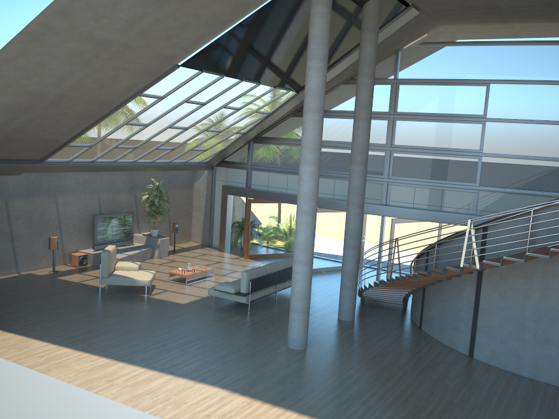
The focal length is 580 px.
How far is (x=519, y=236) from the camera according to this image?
10.2 meters

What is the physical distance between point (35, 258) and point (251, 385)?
9027 millimetres

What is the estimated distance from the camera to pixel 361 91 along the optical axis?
12.3 m

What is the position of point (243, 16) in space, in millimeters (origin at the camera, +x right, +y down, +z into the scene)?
(-667, -3590, 10839)

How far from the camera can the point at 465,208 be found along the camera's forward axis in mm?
15384

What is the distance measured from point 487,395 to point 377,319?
402cm

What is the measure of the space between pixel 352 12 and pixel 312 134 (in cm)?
355

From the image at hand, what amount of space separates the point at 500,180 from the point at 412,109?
299 cm

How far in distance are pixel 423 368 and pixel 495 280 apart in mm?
2091

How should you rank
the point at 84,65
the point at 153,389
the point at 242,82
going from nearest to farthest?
the point at 153,389 → the point at 84,65 → the point at 242,82

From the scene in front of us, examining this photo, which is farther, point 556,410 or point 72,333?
point 72,333

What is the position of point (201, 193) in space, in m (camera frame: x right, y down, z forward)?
(-2.79, -0.56, 20.84)

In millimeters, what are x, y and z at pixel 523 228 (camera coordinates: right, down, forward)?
(4270, 333, 10123)

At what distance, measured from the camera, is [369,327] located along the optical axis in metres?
12.5

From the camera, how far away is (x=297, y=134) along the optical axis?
1789 centimetres

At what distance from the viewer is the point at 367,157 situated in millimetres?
12511

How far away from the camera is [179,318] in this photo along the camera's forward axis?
12.3 metres

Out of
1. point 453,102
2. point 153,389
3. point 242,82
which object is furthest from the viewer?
point 453,102

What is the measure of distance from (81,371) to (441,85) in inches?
446

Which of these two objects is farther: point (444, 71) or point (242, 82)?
point (444, 71)

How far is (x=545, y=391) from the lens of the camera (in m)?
9.62

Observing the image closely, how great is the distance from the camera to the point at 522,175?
14.8 metres

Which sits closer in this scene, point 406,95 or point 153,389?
point 153,389
